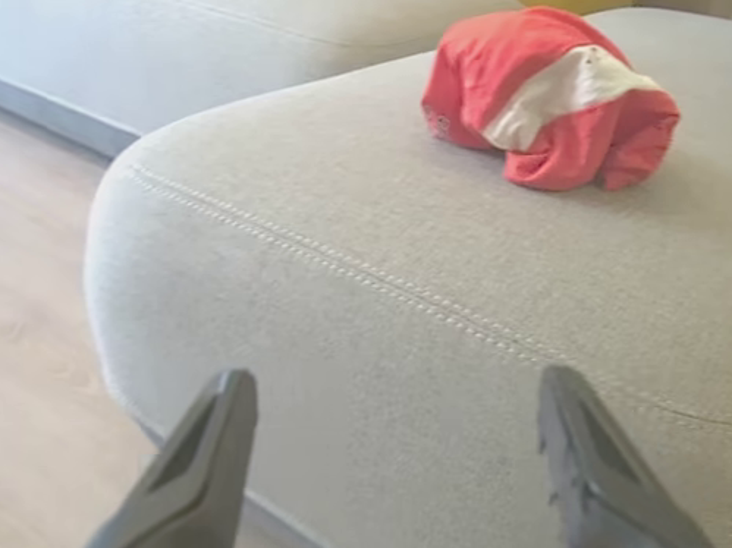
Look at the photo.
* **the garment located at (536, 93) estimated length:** 16.5 centimetres
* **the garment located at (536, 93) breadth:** 10.6 centimetres
